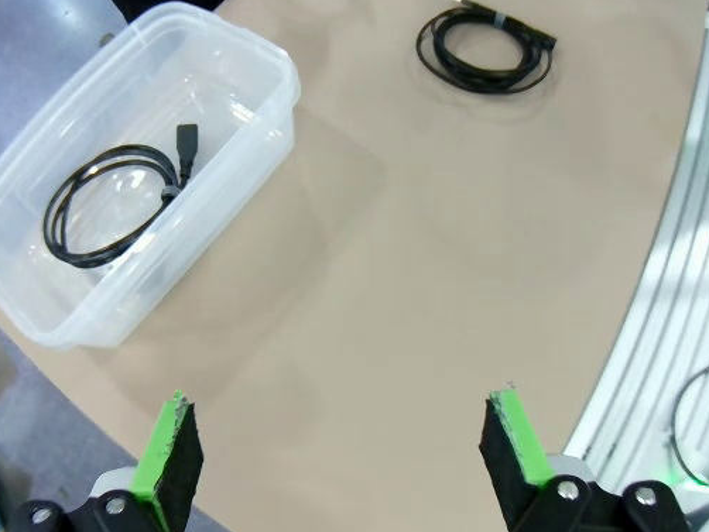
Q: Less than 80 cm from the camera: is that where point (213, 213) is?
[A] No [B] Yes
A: [B] Yes
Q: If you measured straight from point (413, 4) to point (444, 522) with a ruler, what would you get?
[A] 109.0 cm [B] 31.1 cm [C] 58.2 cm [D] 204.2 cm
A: [C] 58.2 cm
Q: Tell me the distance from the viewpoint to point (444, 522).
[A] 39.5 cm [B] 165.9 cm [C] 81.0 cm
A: [A] 39.5 cm
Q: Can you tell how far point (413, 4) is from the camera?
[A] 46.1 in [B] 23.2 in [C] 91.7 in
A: [B] 23.2 in
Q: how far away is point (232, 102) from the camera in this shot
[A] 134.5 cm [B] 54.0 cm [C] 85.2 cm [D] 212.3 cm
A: [B] 54.0 cm
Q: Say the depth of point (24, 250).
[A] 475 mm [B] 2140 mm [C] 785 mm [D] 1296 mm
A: [A] 475 mm
